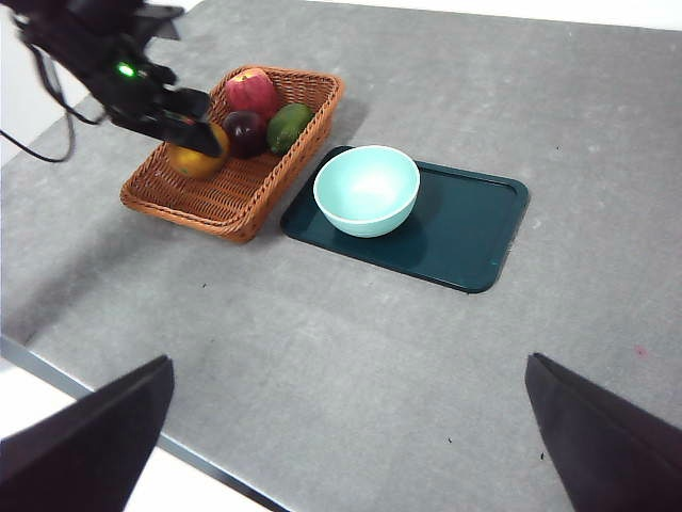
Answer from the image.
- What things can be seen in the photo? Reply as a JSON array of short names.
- ["woven basket", "red fruit", "dark purple fruit", "green fruit", "orange fruit", "pale green bowl", "dark tray", "grey table", "black robot arm", "dark gripper fingers"]
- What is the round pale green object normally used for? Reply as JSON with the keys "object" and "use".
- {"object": "bowl", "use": "holding or serving food"}
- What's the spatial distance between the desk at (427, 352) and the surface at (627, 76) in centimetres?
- Approx. 48.6cm.
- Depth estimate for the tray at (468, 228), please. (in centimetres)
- Approx. 54.3cm.
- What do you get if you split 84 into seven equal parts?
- Each part is 12.
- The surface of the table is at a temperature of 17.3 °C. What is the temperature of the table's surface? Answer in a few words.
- It is 17.3 °C.
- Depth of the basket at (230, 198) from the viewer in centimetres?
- Approx. 63.5cm.
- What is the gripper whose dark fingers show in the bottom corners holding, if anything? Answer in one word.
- Nothing
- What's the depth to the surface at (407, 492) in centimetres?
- Approx. 39.6cm.
